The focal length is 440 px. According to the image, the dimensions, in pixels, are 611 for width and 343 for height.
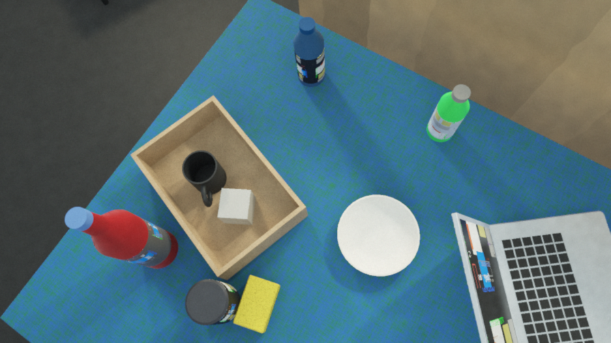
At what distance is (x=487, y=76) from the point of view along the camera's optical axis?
113.2 cm

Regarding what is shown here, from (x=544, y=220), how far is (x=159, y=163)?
77.5cm

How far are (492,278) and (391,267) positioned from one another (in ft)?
0.56

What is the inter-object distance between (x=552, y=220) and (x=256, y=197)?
1.879ft

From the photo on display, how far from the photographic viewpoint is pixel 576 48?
90.2 cm

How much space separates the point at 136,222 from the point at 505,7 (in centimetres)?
83.1

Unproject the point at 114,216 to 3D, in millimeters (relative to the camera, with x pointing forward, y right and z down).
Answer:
(670, -290, 69)

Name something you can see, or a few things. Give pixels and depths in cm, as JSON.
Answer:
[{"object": "mug", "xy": [201, 171], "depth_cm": 91.5}, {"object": "bottle", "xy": [449, 113], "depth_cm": 80.0}, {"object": "bowl", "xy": [378, 235], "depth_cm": 85.6}, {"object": "can", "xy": [212, 302], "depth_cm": 73.2}]

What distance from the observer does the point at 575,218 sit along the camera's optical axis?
2.744ft

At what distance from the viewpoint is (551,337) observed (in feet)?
2.54

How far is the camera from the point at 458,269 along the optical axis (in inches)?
32.75

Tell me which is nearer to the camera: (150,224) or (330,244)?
(150,224)

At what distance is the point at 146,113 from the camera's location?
202.4 centimetres

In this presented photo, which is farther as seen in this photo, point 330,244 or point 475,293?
point 330,244

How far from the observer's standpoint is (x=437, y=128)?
0.86 meters

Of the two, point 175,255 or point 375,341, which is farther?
point 175,255

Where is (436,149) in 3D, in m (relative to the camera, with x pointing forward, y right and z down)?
(0.908, 0.269, -0.046)

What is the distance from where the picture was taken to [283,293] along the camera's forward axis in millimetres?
837
